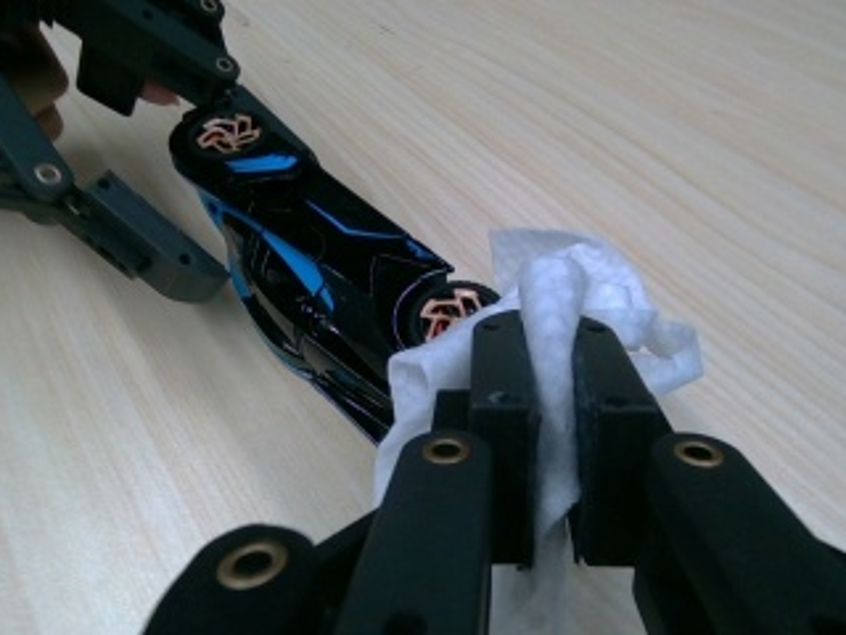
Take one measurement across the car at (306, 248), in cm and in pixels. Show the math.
Real size ≈ 4.7 cm
Opposite edges: (252, 315), (351, 194)
Size in the image = sqrt((351 - 252)^2 + (315 - 194)^2) = 156 px
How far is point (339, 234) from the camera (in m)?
0.148
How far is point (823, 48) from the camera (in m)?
0.308
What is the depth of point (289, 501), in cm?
16.2
